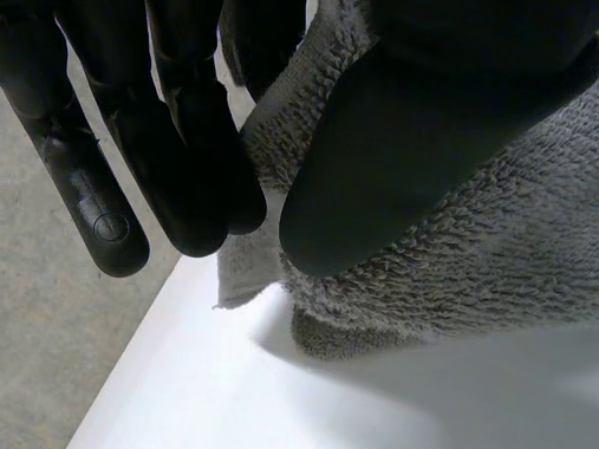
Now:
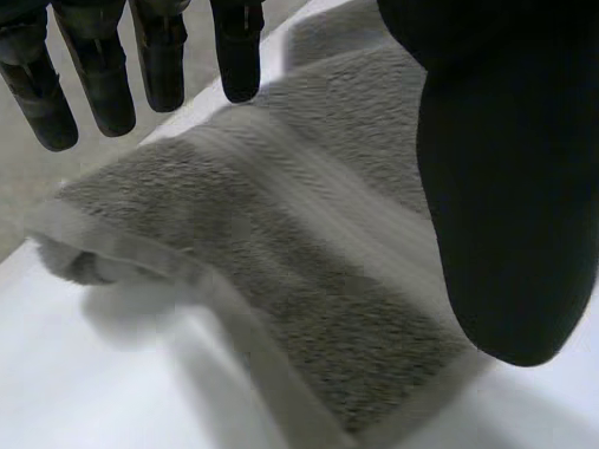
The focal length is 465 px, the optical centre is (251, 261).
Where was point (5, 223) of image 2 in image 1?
[92, 359]
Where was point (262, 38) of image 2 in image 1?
hidden
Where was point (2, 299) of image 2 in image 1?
[113, 434]
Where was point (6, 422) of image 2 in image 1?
out of view
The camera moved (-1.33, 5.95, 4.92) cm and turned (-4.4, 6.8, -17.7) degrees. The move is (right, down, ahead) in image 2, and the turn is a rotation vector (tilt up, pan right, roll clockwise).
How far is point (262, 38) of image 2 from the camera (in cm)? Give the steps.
In image 1: hidden, so can't triangulate
Depth: about 76.7 cm
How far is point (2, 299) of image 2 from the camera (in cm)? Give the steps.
In image 1: (113, 434)
Lens distortion: small
Without the rotation = (113, 434) rotated by (4.4, -6.8, 17.7) degrees = (12, 343)
Disparity in y = 343 - 299 = 44 px
Pixels from centre = 343 - 261 = 82 px
Depth = (focal length * move down - pixels from centre * move ahead) / disparity = (465 * 5.95 - 82 * 4.92) / 44 = (2766.75 - 403.44) / 44 = 2363.31 / 44 = 53.7 cm
